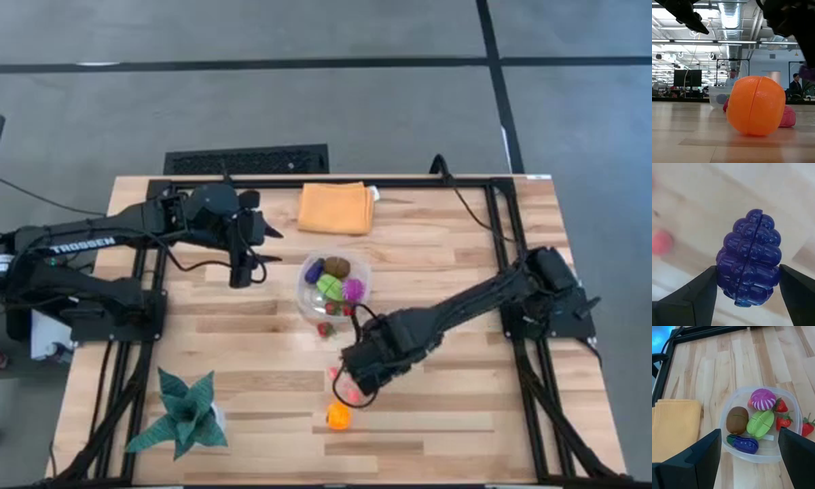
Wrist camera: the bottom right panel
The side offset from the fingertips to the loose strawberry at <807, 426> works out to 6 inches right.
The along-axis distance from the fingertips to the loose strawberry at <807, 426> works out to 7 inches.
